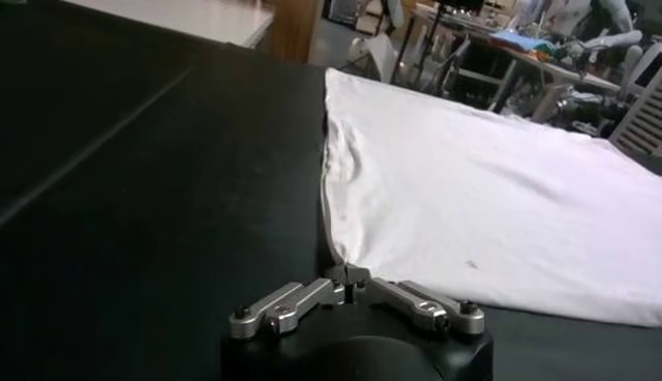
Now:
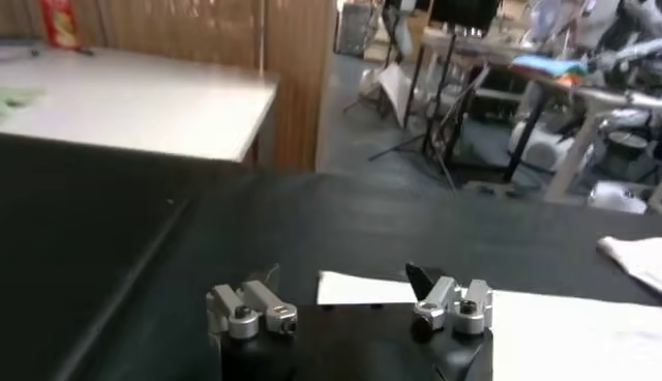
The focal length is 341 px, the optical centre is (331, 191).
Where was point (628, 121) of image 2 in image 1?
[585, 103]
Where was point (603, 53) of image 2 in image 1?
[574, 41]
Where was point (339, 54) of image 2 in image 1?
[331, 21]
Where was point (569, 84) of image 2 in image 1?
[536, 59]
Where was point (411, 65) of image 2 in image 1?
[399, 40]
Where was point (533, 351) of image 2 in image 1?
[443, 160]
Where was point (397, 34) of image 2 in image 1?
[390, 4]
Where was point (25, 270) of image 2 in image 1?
[94, 69]
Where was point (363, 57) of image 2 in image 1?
[355, 28]
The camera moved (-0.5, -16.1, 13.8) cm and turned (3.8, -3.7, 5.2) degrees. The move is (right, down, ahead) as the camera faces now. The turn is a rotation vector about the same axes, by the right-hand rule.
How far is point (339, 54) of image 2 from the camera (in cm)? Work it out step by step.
Same point in image 1: (331, 21)
Lens distortion: small
Without the rotation = (331, 21) rotated by (-3.8, 3.7, -5.2) degrees = (339, 48)
Disparity in y = 48 − 54 = -6 px, too small to triangulate
Depth ≈ 582.5 cm
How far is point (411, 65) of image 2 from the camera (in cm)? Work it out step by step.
Same point in image 1: (399, 40)
Lens distortion: small
Without the rotation = (399, 40) rotated by (-3.8, 3.7, -5.2) degrees = (407, 58)
Disparity in y = 58 − 65 = -7 px, too small to triangulate
Depth ≈ 373.2 cm
